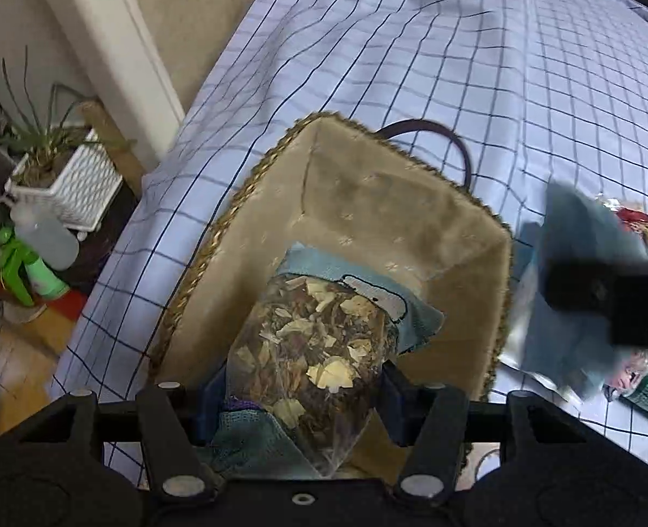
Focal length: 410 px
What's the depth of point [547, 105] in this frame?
It's roughly 0.407 metres from the lens.

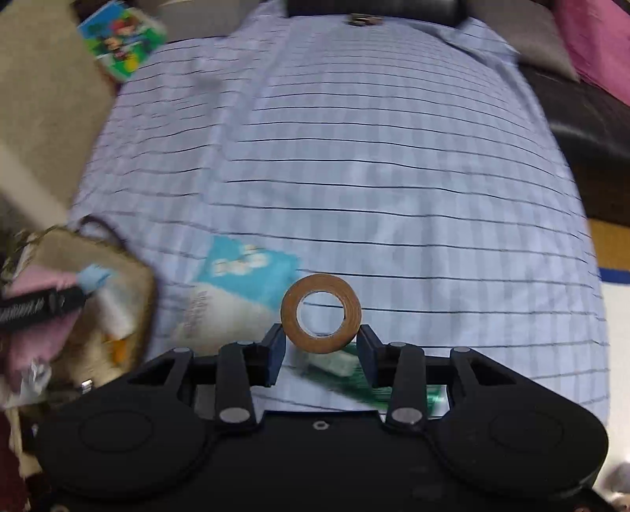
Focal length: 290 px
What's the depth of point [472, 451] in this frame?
It's roughly 0.042 metres from the lens.

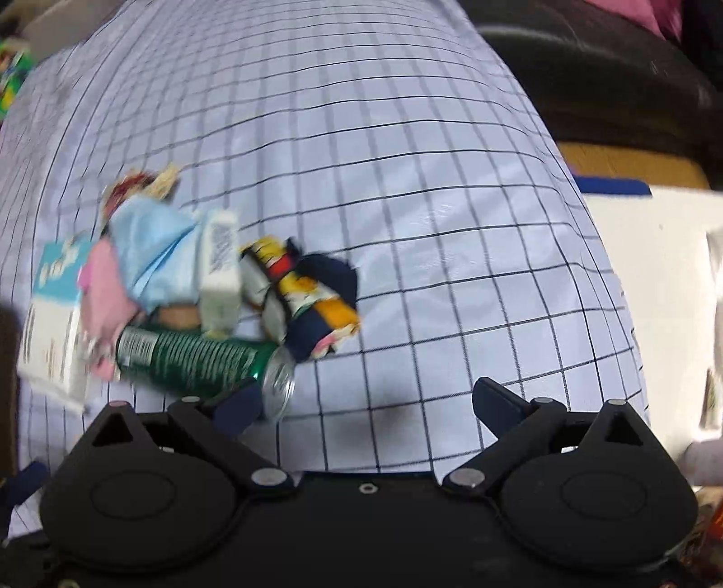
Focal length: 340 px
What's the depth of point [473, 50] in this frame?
It's roughly 0.387 metres from the lens.

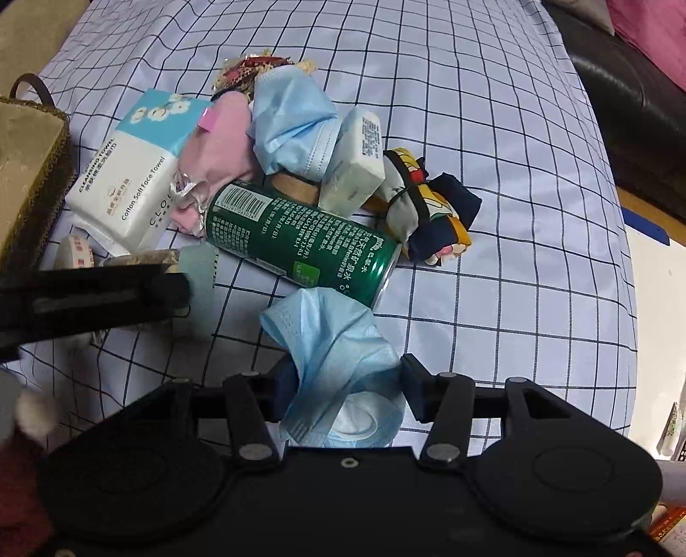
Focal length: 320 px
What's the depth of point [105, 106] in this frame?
It's roughly 0.225 metres from the lens.

